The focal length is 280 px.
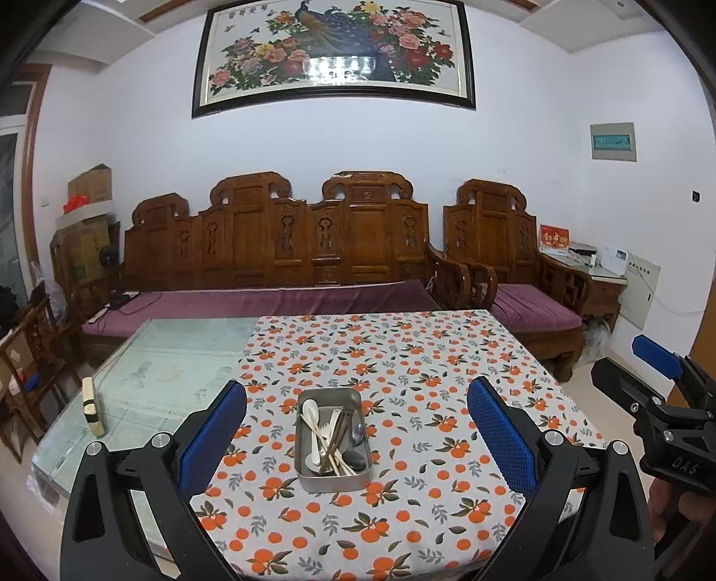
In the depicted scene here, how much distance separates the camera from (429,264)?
1.52 metres

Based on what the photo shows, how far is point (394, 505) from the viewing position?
34.3cm

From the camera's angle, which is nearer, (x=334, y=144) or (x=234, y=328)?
(x=234, y=328)

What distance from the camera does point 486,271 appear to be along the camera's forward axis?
1066mm

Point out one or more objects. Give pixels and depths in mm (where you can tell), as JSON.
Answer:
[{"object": "small block", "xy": [91, 408]}, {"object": "metal spoon", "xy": [358, 431], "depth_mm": 472}, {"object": "metal tray", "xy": [334, 481], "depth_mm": 353}, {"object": "carved wooden bench", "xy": [313, 250], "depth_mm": 1537}, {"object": "big flower painting", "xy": [334, 54]}]

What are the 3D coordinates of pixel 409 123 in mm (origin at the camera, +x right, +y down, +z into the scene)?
(308, -1079, 1368)

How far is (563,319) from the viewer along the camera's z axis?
108.8 centimetres

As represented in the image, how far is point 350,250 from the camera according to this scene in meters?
1.55

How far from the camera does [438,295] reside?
132.7 cm

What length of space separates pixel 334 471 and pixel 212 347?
572 mm

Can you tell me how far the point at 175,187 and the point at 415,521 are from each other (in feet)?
6.65

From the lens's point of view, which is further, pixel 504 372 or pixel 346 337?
pixel 346 337

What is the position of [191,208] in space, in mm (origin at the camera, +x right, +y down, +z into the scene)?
(-1084, -627, 1478)

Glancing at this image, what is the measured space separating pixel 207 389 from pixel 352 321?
0.51m

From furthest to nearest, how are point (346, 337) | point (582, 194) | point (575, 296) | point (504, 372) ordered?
point (582, 194) > point (575, 296) > point (346, 337) > point (504, 372)

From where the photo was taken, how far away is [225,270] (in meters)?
1.52

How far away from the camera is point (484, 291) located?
118.2 cm

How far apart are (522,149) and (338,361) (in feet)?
5.97
